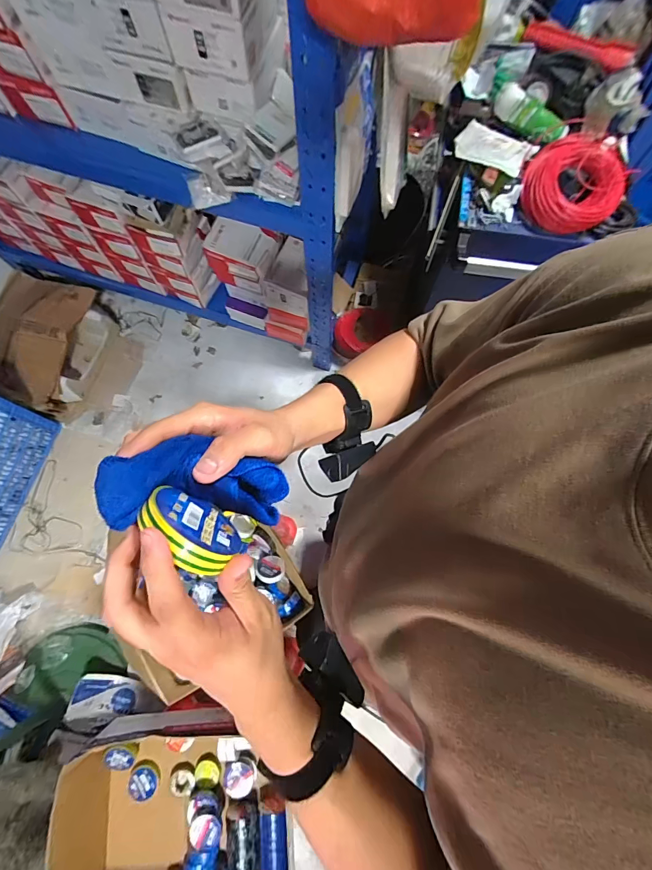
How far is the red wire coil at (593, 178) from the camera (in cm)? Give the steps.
Opposite edges: (521, 183), (627, 183)
Real span ≈ 24.7 cm
Apparent span = 627 - 521 = 106 px
Focal length ≈ 390 px
Distance = focal length * real span / apparent span = 390 * 24.7 / 106 = 90.9 cm
